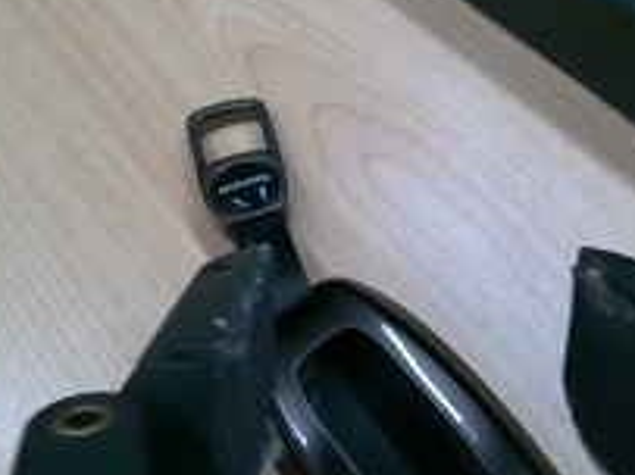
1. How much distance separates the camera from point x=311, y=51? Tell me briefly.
About 7.6 inches from the camera.
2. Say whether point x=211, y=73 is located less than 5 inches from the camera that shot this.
No.
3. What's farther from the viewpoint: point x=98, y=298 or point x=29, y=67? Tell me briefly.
Point x=29, y=67, it's more distant.
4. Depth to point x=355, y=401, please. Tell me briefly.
Depth: 5.0 inches.
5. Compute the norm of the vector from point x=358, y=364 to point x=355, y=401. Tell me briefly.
Close to 0.3 inches.
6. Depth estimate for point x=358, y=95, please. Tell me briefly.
About 7.2 inches.
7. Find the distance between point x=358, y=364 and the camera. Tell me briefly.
5.1 inches, roughly.
